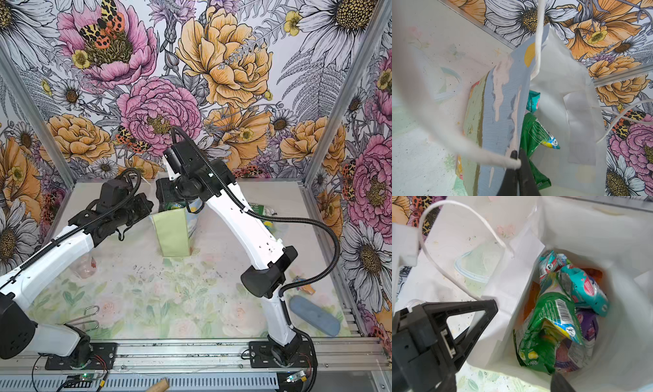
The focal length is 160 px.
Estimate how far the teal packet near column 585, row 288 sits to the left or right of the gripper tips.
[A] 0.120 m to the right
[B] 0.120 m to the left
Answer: A
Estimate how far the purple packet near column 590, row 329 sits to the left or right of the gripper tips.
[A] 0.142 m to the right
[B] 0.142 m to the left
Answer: A
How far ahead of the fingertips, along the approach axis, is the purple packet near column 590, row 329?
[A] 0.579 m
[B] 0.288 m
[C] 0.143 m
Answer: C
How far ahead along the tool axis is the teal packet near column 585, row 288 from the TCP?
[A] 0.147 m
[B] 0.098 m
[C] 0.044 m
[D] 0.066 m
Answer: A
